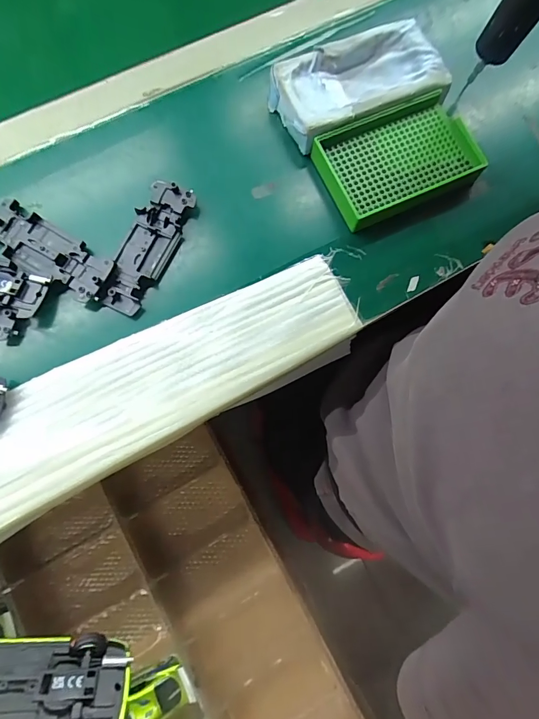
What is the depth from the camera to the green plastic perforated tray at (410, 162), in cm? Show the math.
Opposite edges: (326, 190), (469, 131)
Real span across the view ≈ 14.6 cm
Apparent span = √((469 − 326)² + (190 − 131)²) = 155 px
Focal length ≈ 390 px
Depth = focal length × real span ÷ apparent span = 390 × 14.6 ÷ 155 = 36.7 cm
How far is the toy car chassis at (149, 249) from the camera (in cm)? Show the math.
Opposite edges: (174, 182), (120, 313)
Real span across the view ≈ 12.7 cm
Apparent span = √((174 − 120)² + (313 − 182)²) = 142 px
Depth = focal length × real span ÷ apparent span = 390 × 12.7 ÷ 142 = 34.9 cm
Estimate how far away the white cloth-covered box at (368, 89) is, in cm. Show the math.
Opposite edges: (269, 112), (434, 46)
Real span across the view ≈ 17.0 cm
Apparent span = √((434 − 269)² + (112 − 46)²) = 178 px
Depth = focal length × real span ÷ apparent span = 390 × 17.0 ÷ 178 = 37.2 cm
